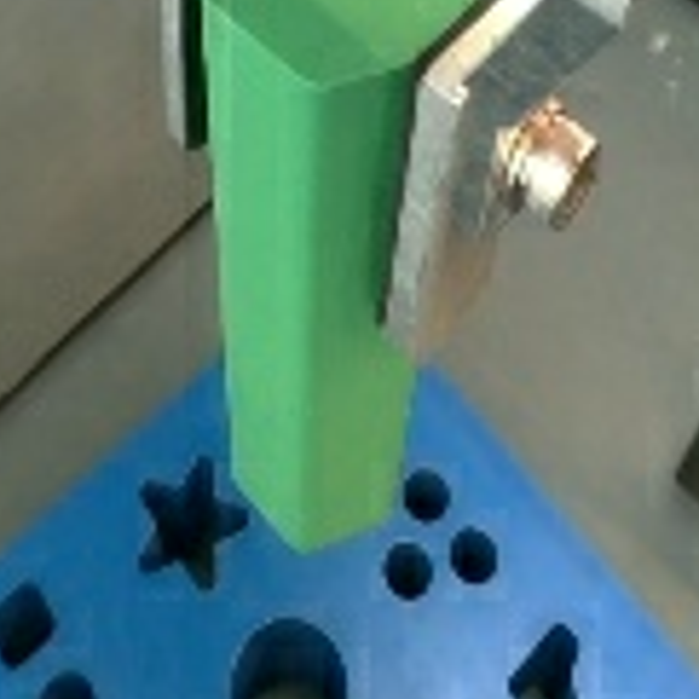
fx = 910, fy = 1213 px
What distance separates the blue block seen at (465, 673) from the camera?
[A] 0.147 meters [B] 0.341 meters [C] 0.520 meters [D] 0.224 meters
B
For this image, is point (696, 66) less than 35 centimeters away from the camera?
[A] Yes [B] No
B
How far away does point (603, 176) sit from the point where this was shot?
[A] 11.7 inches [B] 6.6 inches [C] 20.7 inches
C
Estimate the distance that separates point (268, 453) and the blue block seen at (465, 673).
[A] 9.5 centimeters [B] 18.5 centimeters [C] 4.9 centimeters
B
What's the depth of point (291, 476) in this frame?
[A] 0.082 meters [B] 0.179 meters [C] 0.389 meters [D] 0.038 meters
B
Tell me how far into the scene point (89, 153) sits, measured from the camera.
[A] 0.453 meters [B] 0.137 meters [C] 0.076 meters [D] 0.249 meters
A
